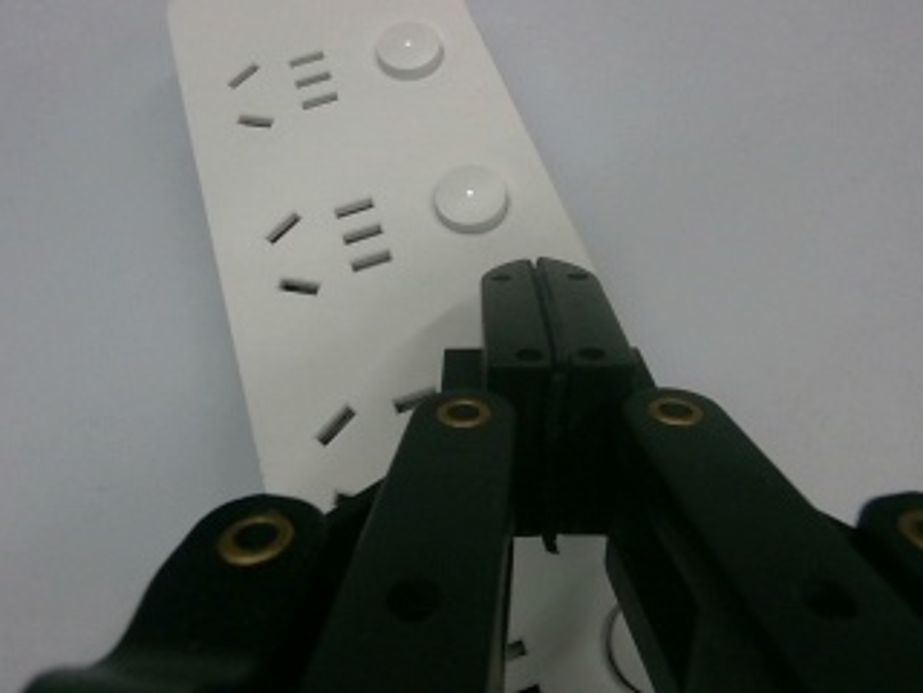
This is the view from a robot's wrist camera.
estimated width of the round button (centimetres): 1.5
